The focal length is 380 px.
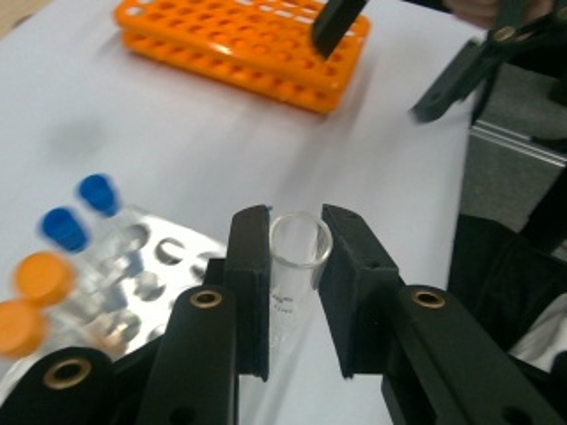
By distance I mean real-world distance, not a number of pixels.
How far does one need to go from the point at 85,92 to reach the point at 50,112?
39 mm

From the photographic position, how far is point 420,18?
0.505 meters

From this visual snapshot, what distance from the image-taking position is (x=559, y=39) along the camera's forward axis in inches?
6.79

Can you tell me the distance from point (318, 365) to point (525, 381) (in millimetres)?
228

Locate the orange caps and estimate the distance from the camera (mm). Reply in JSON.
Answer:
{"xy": [32, 296], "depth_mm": 141}

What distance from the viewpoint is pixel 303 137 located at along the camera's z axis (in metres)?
0.375

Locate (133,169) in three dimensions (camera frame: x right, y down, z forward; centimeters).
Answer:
(-13.2, -3.8, 32.9)

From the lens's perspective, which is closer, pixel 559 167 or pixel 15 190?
pixel 15 190

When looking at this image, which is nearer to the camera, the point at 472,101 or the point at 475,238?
the point at 472,101

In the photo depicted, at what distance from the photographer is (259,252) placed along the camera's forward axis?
84mm

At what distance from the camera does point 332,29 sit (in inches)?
8.39

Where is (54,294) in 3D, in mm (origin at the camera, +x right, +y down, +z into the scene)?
(-91, 33, 146)

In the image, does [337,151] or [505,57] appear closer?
[505,57]

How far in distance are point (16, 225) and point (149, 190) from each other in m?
0.106

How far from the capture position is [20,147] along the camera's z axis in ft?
1.063

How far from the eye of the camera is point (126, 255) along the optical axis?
0.691ft

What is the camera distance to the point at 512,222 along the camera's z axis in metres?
1.215

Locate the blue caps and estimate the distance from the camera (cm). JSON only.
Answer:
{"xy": [64, 229], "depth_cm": 15.8}

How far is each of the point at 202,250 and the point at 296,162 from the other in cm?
16.6
